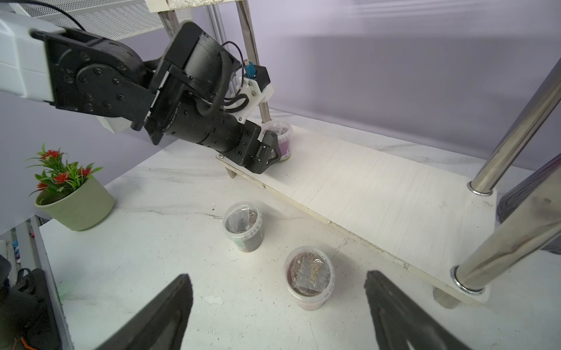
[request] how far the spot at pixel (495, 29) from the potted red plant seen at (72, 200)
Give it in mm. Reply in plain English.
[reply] Roughly 878 mm in a straight line.
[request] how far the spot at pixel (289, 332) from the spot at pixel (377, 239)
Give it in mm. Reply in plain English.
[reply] Roughly 173 mm in a straight line.
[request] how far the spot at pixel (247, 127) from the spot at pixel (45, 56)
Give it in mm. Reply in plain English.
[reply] Roughly 205 mm in a straight line.
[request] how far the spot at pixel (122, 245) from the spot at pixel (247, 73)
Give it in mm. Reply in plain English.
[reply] Roughly 418 mm in a straight line.
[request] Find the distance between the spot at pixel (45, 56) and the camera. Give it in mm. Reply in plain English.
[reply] 158 mm, roughly.
